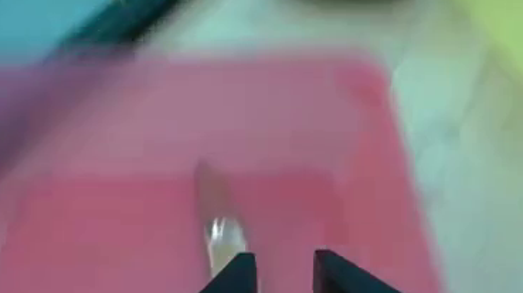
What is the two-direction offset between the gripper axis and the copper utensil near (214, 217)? Shift 0.8 inches to the left and 1.2 inches down.
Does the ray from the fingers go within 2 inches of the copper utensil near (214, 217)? Yes
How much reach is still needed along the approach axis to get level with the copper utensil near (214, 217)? 4.0 inches more.
